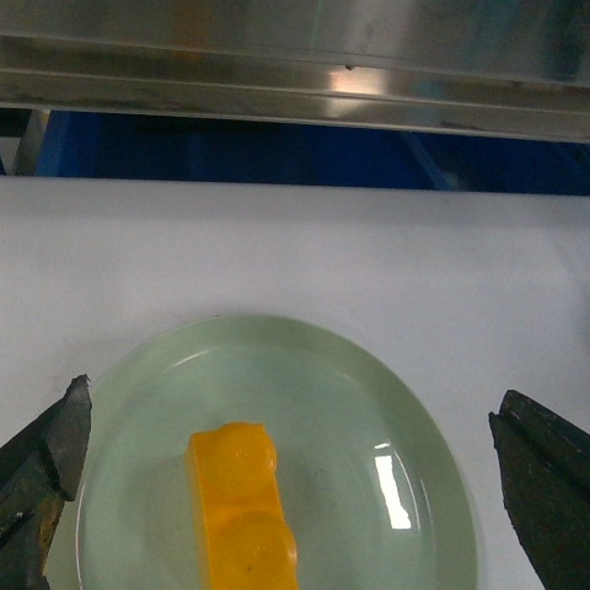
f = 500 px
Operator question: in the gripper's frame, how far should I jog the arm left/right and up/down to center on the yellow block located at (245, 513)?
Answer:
It's 0.7cm to the left and 7.4cm down in the gripper's frame.
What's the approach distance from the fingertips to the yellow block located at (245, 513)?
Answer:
Looks like 3.4cm.
